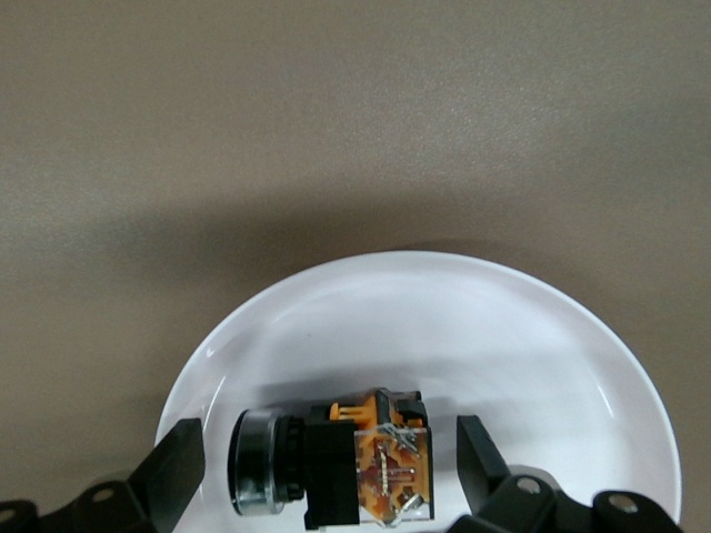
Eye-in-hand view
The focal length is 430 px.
Can you tell how far point 402,111 is from the camera, in mm? Leave out the unit.
Answer: 145
Okay, point 50,331 versus point 399,445: which one's closer to the camera?
Answer: point 399,445
What's the spatial distance between point 399,445 and point 147,17, in mm? Leave out the unit.
Answer: 165
Please compute the straight-line distance between point 50,331 and point 54,344. I need it in mm. Leave out the unit.
Answer: 6
Find how much deeper point 54,344 is than point 147,17 in this image. I need it in mm. Leave out the unit.
Answer: 24
how far apart point 498,435 and point 326,142
I need it in mm. Leave out the unit.
Answer: 124
